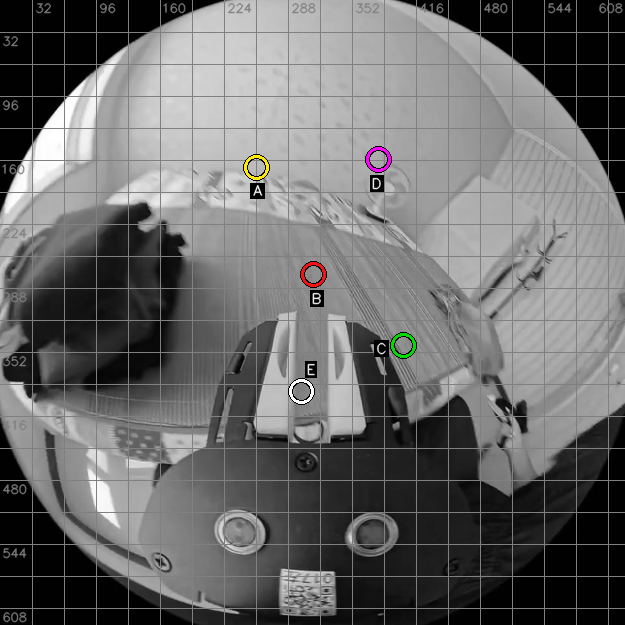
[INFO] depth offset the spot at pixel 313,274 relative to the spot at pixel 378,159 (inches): -24.1
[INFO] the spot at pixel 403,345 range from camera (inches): 19.7
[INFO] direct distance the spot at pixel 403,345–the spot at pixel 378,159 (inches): 62.0
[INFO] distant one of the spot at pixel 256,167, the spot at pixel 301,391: spot at pixel 256,167
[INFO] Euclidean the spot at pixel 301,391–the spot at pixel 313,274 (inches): 14.6
